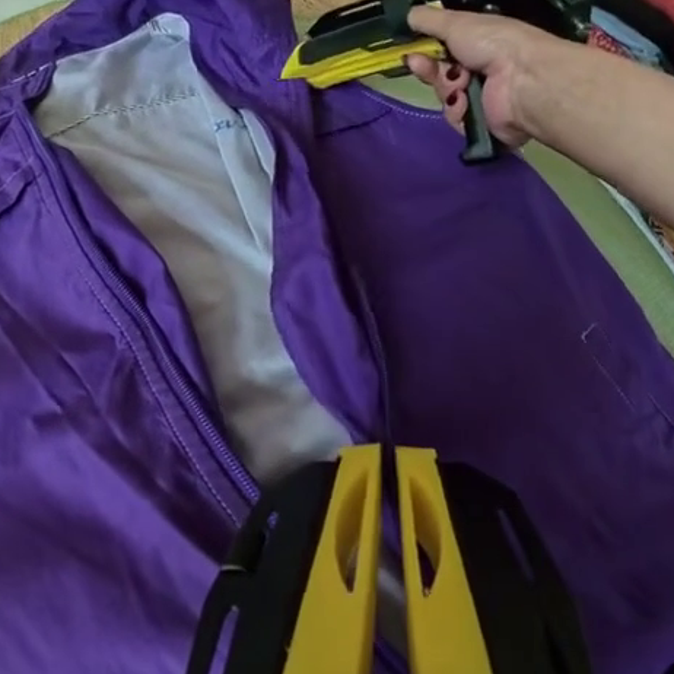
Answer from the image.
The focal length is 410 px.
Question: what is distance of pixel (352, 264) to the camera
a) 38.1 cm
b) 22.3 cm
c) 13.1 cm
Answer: b

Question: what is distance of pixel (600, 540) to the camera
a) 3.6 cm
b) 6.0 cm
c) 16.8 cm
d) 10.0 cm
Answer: c

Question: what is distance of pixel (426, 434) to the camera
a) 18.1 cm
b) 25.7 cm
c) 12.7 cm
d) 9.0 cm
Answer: a

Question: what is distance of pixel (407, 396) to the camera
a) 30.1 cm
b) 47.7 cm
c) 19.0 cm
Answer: c

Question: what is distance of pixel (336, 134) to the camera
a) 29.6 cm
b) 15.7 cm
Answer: a

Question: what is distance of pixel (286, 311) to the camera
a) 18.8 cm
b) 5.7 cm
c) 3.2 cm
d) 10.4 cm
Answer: a

